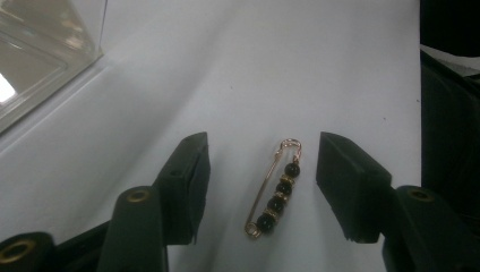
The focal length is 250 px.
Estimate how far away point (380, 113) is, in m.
0.163
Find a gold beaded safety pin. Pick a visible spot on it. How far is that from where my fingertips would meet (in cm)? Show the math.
Where the fingertips would meet: at (261, 152), depth ~ 11.4 cm
Gold beaded safety pin: at (258, 228), depth ~ 11.1 cm
Ahead = object depth - fingertip depth = 11.1 - 11.4 = -0.3 cm
Right of the fingertips ~ -0.1 cm
Down from the fingertips ~ 3.4 cm
Straight-line distance = sqrt(ahead**2 + right**2 + down**2) = sqrt((-0.3)**2 + (-0.1)**2 + 3.4**2) = 3.4 cm
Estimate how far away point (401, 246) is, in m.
0.061
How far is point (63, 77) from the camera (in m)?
0.139
